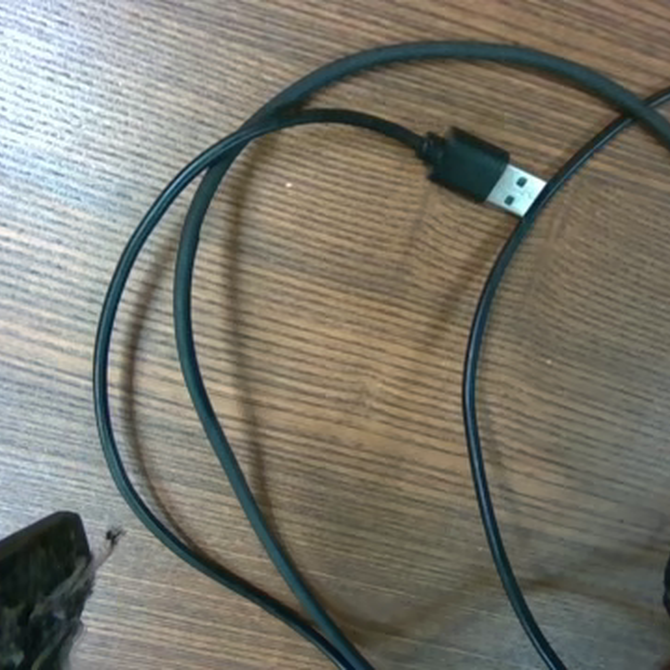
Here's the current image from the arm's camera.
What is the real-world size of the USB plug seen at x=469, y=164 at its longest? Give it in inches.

1.3 inches.

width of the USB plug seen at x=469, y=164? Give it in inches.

0.5 inches.

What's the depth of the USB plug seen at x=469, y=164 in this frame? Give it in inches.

6.1 inches.

